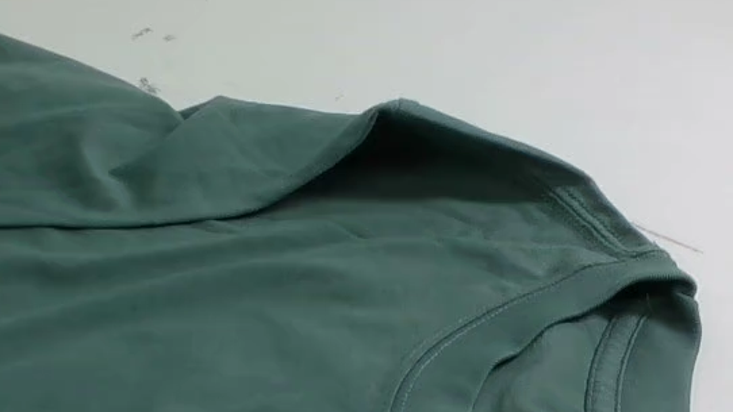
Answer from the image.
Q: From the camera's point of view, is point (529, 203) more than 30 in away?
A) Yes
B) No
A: B
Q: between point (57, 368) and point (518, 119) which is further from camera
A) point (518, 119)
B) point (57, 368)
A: A
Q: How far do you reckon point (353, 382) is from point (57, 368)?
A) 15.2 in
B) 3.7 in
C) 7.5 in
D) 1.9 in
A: B
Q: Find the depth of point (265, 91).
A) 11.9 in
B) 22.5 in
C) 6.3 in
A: B
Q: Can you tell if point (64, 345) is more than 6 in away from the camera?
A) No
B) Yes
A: B
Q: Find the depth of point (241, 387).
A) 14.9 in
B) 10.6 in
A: A
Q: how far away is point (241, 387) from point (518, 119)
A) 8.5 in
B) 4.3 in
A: A
